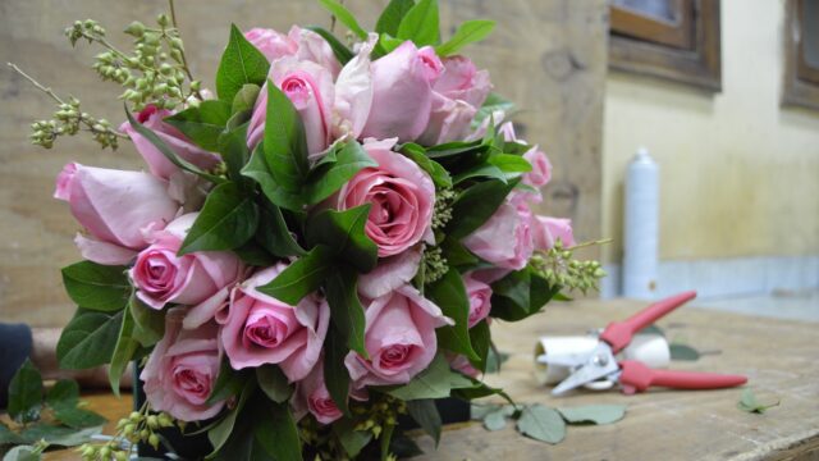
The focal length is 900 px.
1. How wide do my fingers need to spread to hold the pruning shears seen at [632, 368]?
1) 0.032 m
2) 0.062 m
2)
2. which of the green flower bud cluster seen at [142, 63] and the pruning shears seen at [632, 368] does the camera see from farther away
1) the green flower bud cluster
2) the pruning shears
2)
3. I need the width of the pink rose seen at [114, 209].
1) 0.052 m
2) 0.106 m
1)
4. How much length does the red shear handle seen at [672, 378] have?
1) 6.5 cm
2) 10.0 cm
2)
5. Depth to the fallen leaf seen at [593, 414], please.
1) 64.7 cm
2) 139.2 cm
1)
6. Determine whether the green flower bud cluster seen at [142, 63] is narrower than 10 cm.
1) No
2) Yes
2)
